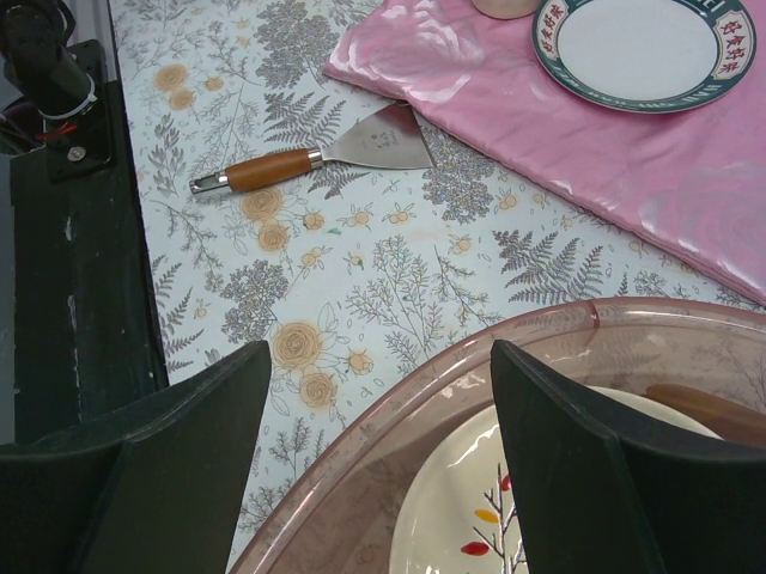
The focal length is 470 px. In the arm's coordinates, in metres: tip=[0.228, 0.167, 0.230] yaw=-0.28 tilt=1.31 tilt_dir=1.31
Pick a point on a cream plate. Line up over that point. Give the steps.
Cream plate: pixel (456, 523)
Going straight down, the gripper lands at: (392, 393)
Error right in the image ≈ 0.029 m
Error up in the image ≈ -0.052 m
Image right, in the arm's axes = (cos(yaw), sin(yaw)) = (cos(-0.28), sin(-0.28)) = (0.961, -0.276)
Image up, in the arm's axes = (-sin(yaw), cos(yaw)) = (0.276, 0.961)
Move = error right × image right + error up × image up = 0.029 × (0.961, -0.276) + (-0.052) × (0.276, 0.961) = (0.014, -0.058) m
Goal = tip + move = (0.228, 0.167) + (0.014, -0.058) = (0.242, 0.109) m
Distance to move = √(0.014² + (-0.058)²) = 0.060 m
Lined up to begin with (within 0.02 m)? 0.060 ≥ 0.02, so no
